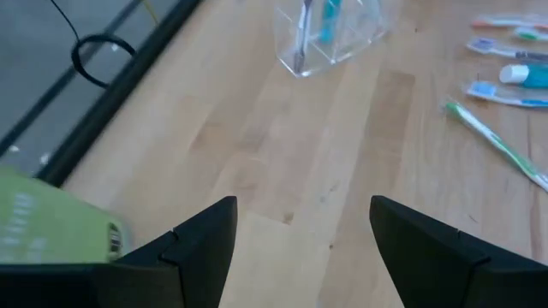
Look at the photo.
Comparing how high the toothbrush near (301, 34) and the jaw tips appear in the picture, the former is higher.
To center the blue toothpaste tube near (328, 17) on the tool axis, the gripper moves 5.8cm right and 10.4cm up.
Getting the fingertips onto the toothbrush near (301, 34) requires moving 2.0cm right, 8.1cm up and 27.5cm forward.
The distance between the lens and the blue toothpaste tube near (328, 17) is 36.6cm.
